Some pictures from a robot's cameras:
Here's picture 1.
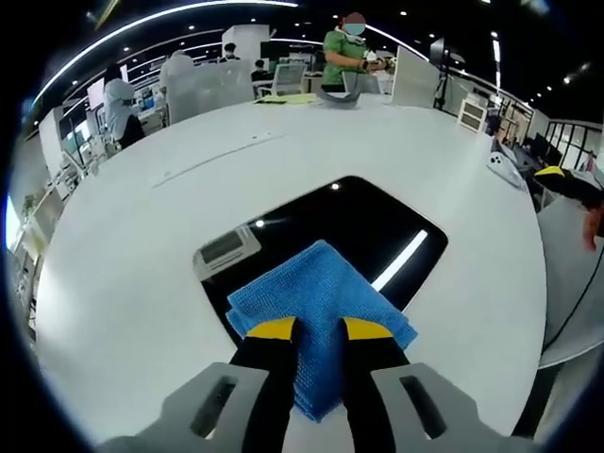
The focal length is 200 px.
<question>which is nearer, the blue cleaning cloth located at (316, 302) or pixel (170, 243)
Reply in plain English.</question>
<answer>Of the blue cleaning cloth located at (316, 302) and pixel (170, 243), the camera is closer to the blue cleaning cloth located at (316, 302).</answer>
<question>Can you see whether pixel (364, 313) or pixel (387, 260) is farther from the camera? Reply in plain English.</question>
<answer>Depth comparison of pixel (364, 313) and pixel (387, 260): the farther is pixel (387, 260).</answer>
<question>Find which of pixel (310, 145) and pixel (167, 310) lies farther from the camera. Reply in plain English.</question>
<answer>Out of pixel (310, 145) and pixel (167, 310), the one further from the camera is pixel (310, 145).</answer>
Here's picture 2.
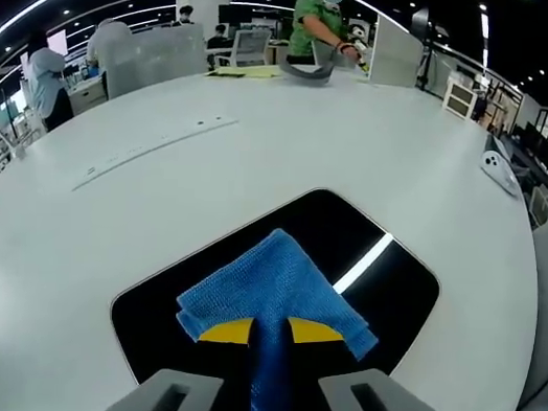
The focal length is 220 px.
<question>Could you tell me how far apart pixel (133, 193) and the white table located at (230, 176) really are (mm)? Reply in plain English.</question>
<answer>Straight-line distance, pixel (133, 193) to the white table located at (230, 176): 116 mm.</answer>
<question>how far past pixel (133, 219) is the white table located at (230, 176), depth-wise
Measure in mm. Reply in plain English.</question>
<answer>Relative to pixel (133, 219), the white table located at (230, 176) is further back by 53 mm.</answer>
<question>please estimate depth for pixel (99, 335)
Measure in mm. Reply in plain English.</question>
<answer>Pixel (99, 335) lies at roughly 104 mm from the camera.</answer>
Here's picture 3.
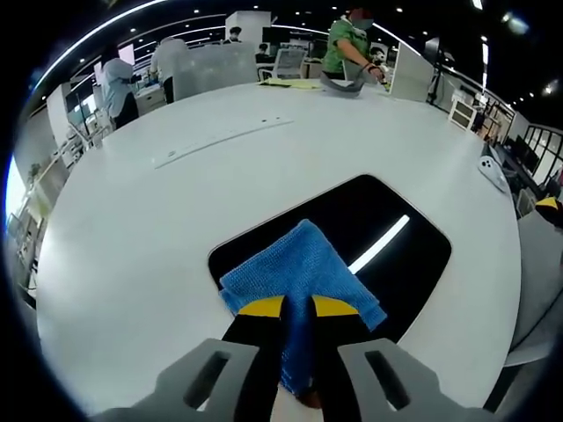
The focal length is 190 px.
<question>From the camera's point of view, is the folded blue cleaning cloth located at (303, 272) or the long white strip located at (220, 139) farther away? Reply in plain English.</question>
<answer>In this photo, of the long white strip located at (220, 139) and the folded blue cleaning cloth located at (303, 272), the more distant one is the long white strip.</answer>
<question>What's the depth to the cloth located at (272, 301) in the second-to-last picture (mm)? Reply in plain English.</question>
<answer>Measured from the camera, the cloth located at (272, 301) in the second-to-last picture is 118 mm away.</answer>
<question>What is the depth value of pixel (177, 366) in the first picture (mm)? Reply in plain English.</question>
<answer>Looking through the camera, pixel (177, 366) in the first picture is about 99 mm away.</answer>
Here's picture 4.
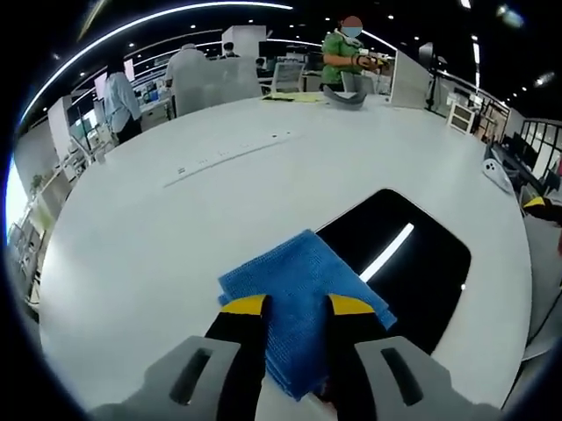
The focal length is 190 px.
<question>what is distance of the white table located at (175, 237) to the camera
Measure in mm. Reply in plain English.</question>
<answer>From where the picture was taken, the white table located at (175, 237) is about 179 mm away.</answer>
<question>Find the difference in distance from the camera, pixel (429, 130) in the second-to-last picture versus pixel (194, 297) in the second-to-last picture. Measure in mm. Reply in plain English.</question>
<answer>Relative to the camera, pixel (429, 130) in the second-to-last picture is deeper than pixel (194, 297) in the second-to-last picture by 332 mm.</answer>
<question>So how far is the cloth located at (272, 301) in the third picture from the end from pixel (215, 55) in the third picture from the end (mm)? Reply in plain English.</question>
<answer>Taking depth into account, the cloth located at (272, 301) in the third picture from the end and pixel (215, 55) in the third picture from the end are 2968 mm apart.</answer>
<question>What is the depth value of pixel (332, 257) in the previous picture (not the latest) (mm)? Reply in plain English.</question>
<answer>Judging by eye, pixel (332, 257) in the previous picture (not the latest) is 137 mm from the camera.</answer>
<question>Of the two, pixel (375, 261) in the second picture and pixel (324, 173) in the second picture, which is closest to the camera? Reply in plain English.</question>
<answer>From the camera's viewpoint, the closer of pixel (375, 261) in the second picture and pixel (324, 173) in the second picture is pixel (375, 261) in the second picture.</answer>
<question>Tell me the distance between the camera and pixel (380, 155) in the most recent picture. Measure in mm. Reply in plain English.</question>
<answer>Looking through the camera, pixel (380, 155) in the most recent picture is about 315 mm away.</answer>
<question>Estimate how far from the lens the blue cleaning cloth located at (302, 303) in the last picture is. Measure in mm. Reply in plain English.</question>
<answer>From where the picture was taken, the blue cleaning cloth located at (302, 303) in the last picture is about 111 mm away.</answer>
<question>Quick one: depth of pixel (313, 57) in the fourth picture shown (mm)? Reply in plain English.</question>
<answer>The range from the camera to pixel (313, 57) in the fourth picture shown is 3832 mm.</answer>
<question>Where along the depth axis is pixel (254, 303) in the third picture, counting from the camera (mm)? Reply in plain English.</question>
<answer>The estimated depth of pixel (254, 303) in the third picture from the camera is 98 mm.</answer>
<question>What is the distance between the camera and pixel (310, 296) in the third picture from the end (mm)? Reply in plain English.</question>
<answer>The estimated depth of pixel (310, 296) in the third picture from the end from the camera is 124 mm.</answer>
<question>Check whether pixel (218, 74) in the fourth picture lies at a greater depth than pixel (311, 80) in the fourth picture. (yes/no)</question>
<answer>No</answer>
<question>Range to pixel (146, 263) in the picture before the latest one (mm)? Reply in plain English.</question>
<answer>The camera is separated from pixel (146, 263) in the picture before the latest one by 145 mm.</answer>
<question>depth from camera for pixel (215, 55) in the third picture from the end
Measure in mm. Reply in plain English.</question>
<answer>Measured from the camera, pixel (215, 55) in the third picture from the end is 2248 mm away.</answer>
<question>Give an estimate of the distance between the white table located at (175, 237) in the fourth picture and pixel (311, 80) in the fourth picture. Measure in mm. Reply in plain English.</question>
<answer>The segment joining the white table located at (175, 237) in the fourth picture and pixel (311, 80) in the fourth picture has a length of 4805 mm.</answer>
